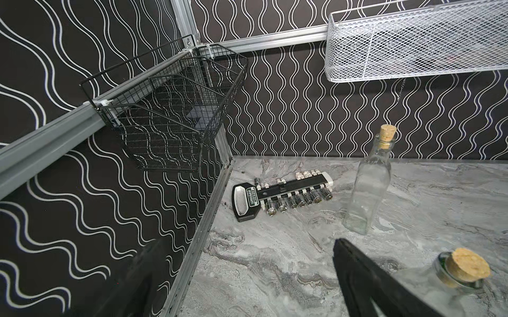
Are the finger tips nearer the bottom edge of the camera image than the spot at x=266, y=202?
Yes.

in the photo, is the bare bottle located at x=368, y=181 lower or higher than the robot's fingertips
Higher.

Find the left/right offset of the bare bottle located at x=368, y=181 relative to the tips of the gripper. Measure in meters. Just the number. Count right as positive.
0.232

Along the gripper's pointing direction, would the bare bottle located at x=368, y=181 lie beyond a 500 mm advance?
No.

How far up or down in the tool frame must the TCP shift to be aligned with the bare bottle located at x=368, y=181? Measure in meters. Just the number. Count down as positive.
0.121

